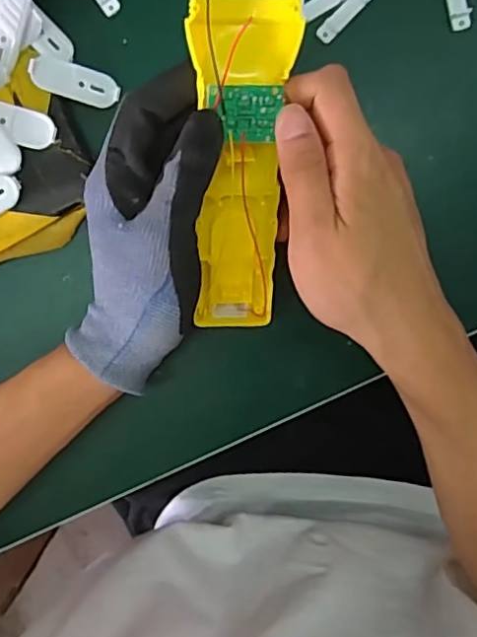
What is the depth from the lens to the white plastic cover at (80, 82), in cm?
32.8
